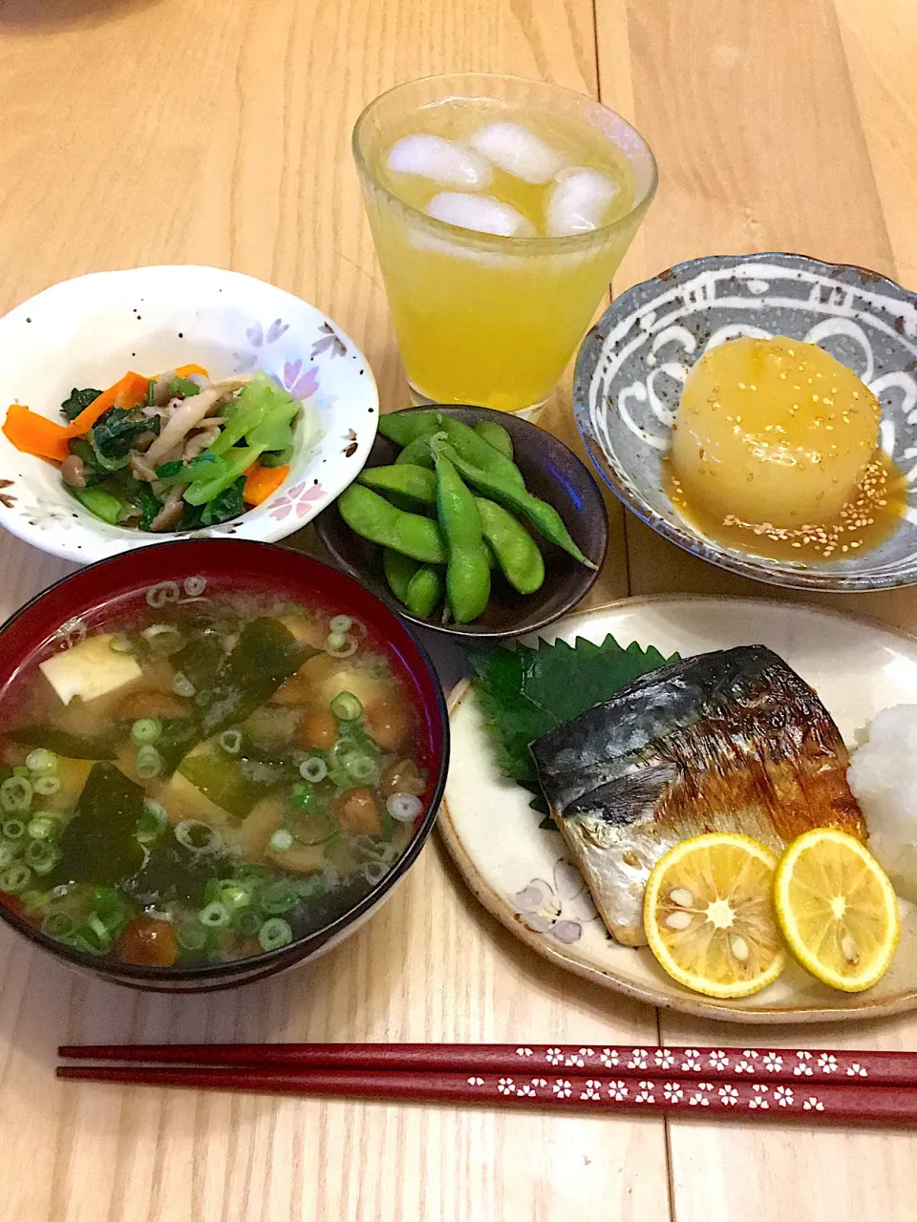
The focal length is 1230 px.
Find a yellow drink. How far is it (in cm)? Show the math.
Location: (497, 278)
Opposite edges: (479, 402), (511, 79)
Size in pixels = sqrt((511 - 479)^2 + (402 - 79)^2) = 325 px
Real size: about 10.4 cm
Distance from the camera = focal length * real size / size in pixels = 1230 * 10.4 / 325 = 39.4 cm
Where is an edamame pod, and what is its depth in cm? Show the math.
Location: (462, 544)
Opposite edges: (445, 456), (474, 619)
Size in pixels = sqrt((474 - 445)^2 + (619 - 456)^2) = 166 px
Real size: about 4.8 cm
Distance from the camera = focal length * real size / size in pixels = 1230 * 4.8 / 166 = 35.6 cm
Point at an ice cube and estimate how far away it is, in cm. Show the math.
Location: (479, 214)
Opposite edges: (429, 201), (533, 227)
Size in pixels = sqrt((533 - 429)^2 + (227 - 201)^2) = 107 px
Real size: about 3.3 cm
Distance from the camera = focal length * real size / size in pixels = 1230 * 3.3 / 107 = 37.9 cm
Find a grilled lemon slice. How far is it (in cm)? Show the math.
Location: (715, 916)
Opposite edges: (701, 836), (730, 996)
Size in pixels = sqrt((730 - 701)^2 + (996 - 836)^2) = 163 px
Real size: about 4.2 cm
Distance from the camera = focal length * real size / size in pixels = 1230 * 4.2 / 163 = 31.7 cm
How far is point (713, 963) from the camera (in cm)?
31.1
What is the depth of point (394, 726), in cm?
30.8
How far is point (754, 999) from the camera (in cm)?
31.0
